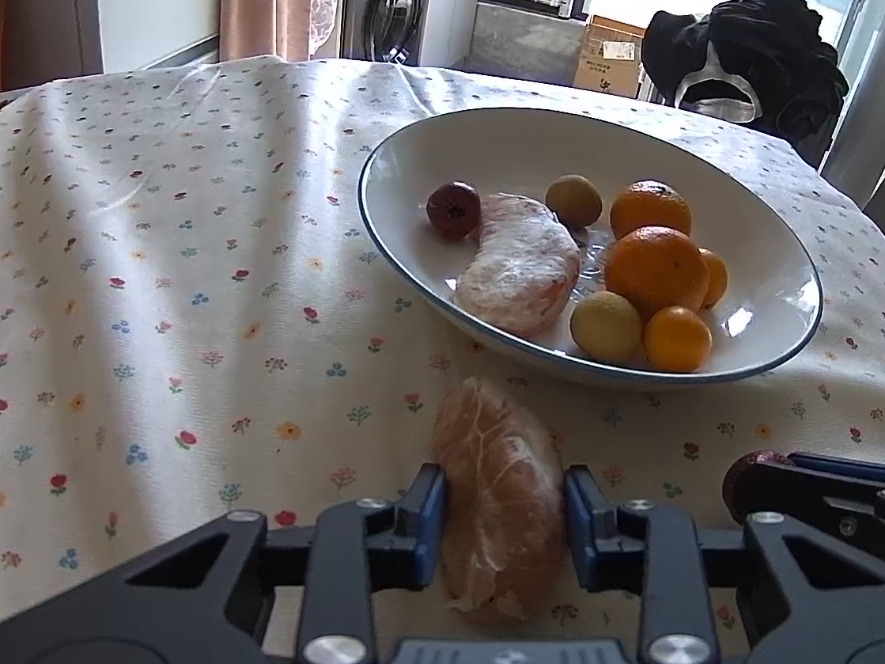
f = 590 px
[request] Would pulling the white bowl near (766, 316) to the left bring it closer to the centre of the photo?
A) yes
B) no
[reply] A
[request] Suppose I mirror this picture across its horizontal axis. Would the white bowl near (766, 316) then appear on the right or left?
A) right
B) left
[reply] A
